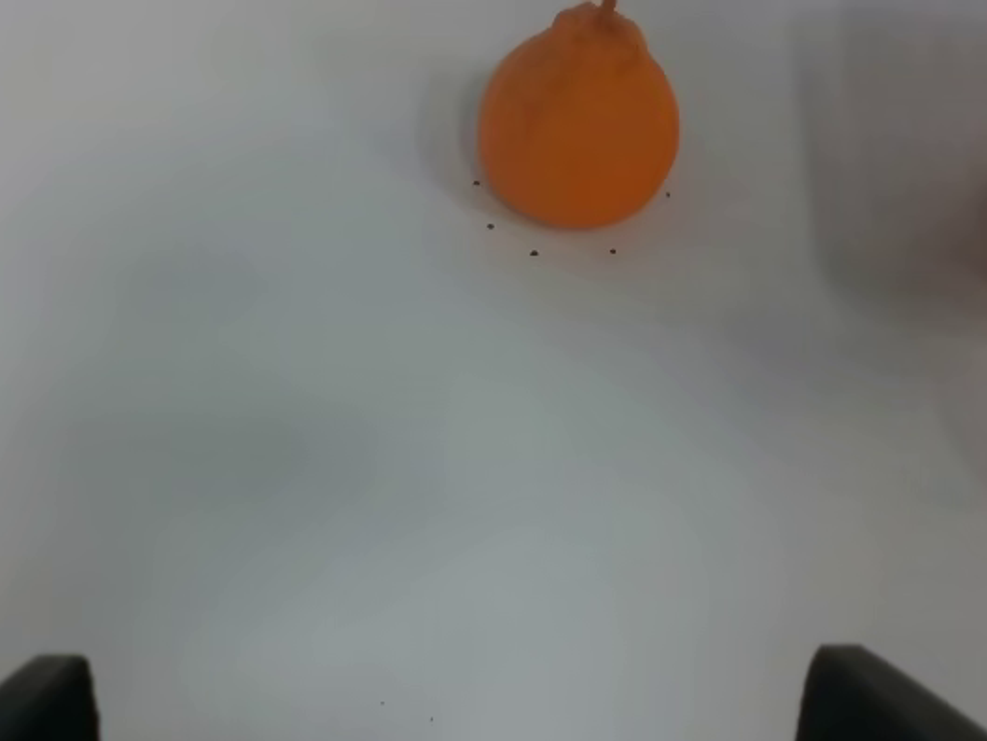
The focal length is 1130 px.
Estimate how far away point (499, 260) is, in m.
0.472
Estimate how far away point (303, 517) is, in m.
0.394
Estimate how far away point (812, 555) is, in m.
0.394
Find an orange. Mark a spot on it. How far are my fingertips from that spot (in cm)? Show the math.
Where the fingertips would meet: at (451, 729), depth ~ 12.4 cm
Orange: at (579, 127), depth ~ 43.0 cm
Forward = object depth - fingertip depth = 43.0 - 12.4 = 30.6 cm
Right of the fingertips ~ 5.7 cm
Down from the fingertips ~ -15.3 cm
Straight-line distance = sqrt(forward**2 + right**2 + down**2) = sqrt(30.6**2 + 5.7**2 + (-15.3)**2) = 34.7 cm
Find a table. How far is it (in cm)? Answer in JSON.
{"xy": [375, 486], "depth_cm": 40.2}
